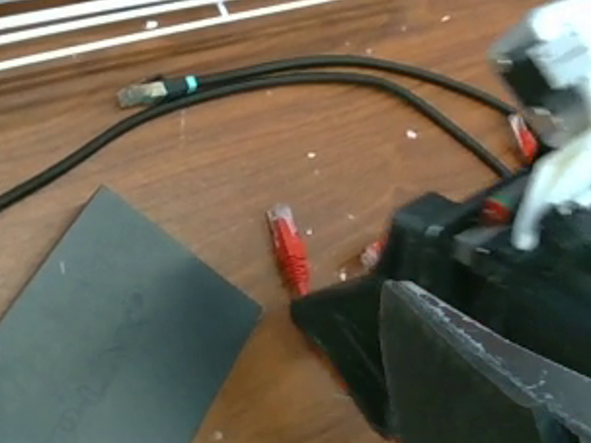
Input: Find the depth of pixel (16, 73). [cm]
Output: 37.0
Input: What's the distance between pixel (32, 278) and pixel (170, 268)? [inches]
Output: 2.6
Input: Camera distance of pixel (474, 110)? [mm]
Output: 538
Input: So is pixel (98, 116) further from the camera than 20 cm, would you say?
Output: Yes.
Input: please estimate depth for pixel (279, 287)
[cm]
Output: 41.3
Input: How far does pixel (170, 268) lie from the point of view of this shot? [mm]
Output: 357
